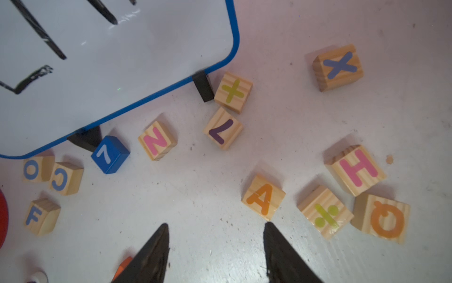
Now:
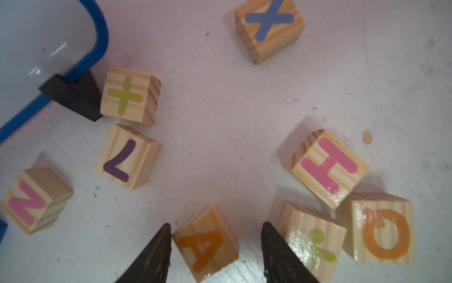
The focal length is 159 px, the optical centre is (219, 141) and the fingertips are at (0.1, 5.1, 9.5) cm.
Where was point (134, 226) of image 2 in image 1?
[213, 175]
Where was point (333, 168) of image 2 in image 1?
[360, 170]
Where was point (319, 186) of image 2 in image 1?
[348, 179]
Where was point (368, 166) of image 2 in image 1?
[385, 175]
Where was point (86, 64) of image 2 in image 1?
[215, 68]
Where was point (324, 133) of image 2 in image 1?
[359, 146]
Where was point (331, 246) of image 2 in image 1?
[340, 219]
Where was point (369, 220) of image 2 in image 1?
[377, 209]
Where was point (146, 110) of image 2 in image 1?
[243, 103]
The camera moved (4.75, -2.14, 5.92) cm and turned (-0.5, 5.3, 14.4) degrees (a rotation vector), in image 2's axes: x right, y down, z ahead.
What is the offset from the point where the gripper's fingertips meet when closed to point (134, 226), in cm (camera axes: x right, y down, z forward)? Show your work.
Match in image 1: (213, 175)
Lens distortion: small
Corrected for the turn = (213, 175) rotated by (0.5, -5.3, -14.4) degrees = (207, 176)
Parallax in x = 207 - 134 = 73 px
Pixels from centre = 207 - 219 = -12 px
Depth = (focal length * move right - pixels from centre * move ahead) / parallax = (159 * 4.75 - (-12) * 5.92) / 73 = (755.25 - (-71.04)) / 73 = 826.29 / 73 = 11.3 cm
Right of the camera ~ -6.1 cm
Down from the camera ~ 5.7 cm
Offset = (right, down, depth) - fingertips = (-6.1, 5.7, 11.3) - (0.1, 5.1, 9.5) = (-6.2, 0.6, 1.8) cm
Would the fingertips close on that exact spot? no
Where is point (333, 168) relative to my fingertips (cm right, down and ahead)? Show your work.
Match in image 1: (360, 170)
Lens distortion: small
Corrected for the turn = (360, 170) rotated by (0.5, -5.3, -14.4) degrees = (338, 135)
Parallax in y = 135 - 168 = -33 px
Pixels from centre = 135 - 141 = -6 px
Depth = (focal length * move down - pixels from centre * move ahead) / parallax = (159 * (-2.14) - (-6) * 5.92) / (-33) = (-340.26 - (-35.52)) / (-33) = -304.74 / (-33) = 9.2 cm
Right of the camera = (x - centre x) * depth / focal length = (333 - 219) * 9.2 / 159 = 6.6 cm
Down from the camera = (y - centre y) * depth / focal length = (168 - 141) * 9.2 / 159 = 1.6 cm
Offset = (right, down, depth) - fingertips = (6.6, 1.6, 9.2) - (0.1, 5.1, 9.5) = (6.5, -3.5, -0.3) cm
Would the fingertips close on that exact spot? no
